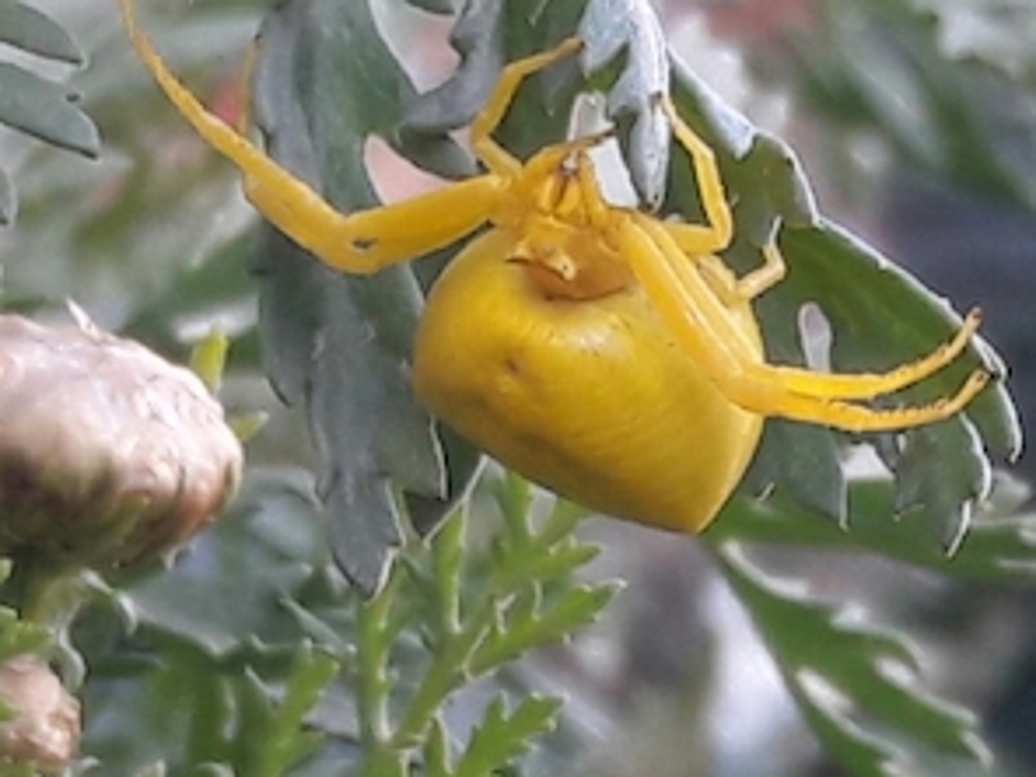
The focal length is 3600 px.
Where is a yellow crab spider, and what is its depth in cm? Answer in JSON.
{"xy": [582, 320], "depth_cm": 8.5}
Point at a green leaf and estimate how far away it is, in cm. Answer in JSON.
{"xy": [890, 537], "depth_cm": 9.1}
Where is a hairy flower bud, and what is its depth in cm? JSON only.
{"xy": [57, 439], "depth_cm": 7.5}
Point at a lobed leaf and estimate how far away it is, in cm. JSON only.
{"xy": [855, 691], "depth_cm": 9.4}
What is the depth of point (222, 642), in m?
0.087
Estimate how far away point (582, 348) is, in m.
0.084
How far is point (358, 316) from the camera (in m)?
0.081
